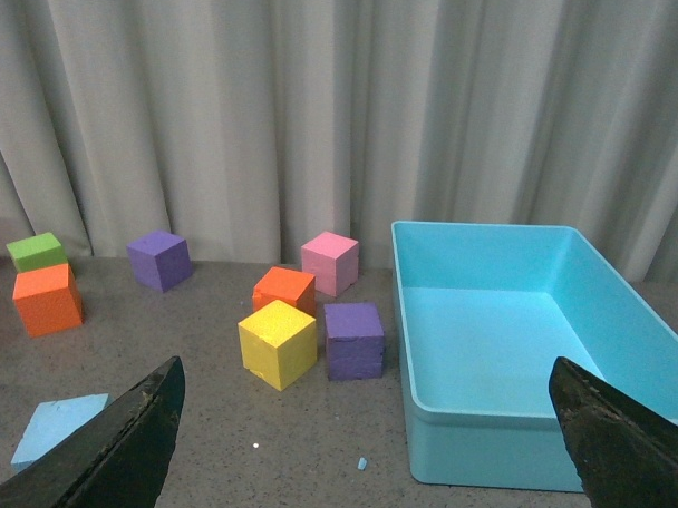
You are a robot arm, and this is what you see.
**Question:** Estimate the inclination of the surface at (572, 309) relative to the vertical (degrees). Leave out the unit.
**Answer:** 6

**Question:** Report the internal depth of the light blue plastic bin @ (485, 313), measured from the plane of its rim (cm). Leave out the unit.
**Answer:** 10

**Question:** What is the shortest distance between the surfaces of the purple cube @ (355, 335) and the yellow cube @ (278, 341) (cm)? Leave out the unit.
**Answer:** 1

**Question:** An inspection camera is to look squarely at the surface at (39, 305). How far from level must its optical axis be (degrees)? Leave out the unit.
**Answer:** 1

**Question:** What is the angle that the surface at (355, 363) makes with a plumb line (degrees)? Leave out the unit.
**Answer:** 2

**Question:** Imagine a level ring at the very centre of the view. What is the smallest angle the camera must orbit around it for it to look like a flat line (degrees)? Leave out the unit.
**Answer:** 29

